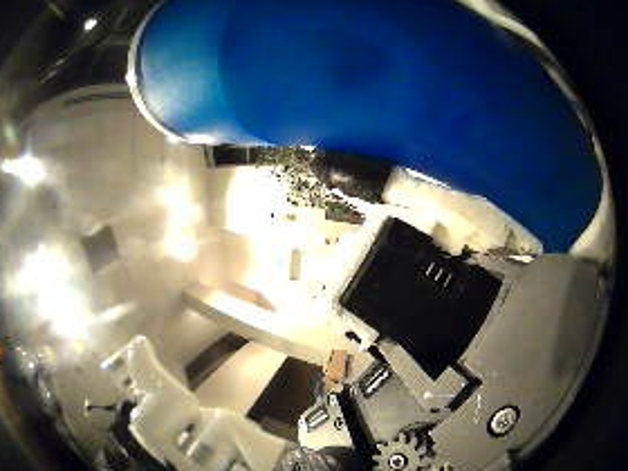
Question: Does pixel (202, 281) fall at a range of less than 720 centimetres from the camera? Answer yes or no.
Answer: Yes.

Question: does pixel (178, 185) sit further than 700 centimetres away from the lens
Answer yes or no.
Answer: No.

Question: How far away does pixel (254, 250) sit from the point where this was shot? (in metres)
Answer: 3.964 metres.

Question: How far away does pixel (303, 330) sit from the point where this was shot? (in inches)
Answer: 116.4 inches.

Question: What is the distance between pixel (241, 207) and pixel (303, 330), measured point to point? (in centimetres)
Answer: 288.1 centimetres.

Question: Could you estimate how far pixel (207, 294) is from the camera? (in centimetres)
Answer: 342.2 centimetres.

